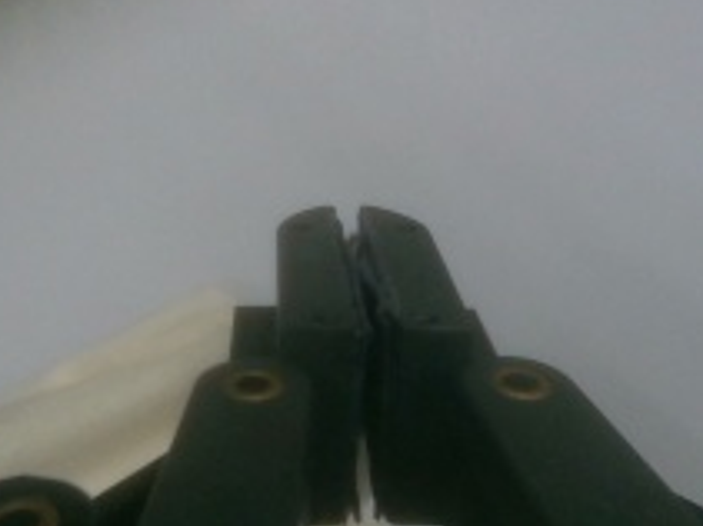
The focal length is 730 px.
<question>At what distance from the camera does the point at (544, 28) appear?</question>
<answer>24.2 centimetres</answer>
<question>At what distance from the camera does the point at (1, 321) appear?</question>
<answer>18.4 centimetres</answer>
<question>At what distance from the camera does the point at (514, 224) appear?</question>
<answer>20.3 centimetres</answer>
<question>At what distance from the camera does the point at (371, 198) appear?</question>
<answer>20.6 centimetres</answer>
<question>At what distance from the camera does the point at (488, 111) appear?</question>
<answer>22.3 centimetres</answer>
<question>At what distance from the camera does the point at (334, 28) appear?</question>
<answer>24.1 centimetres</answer>
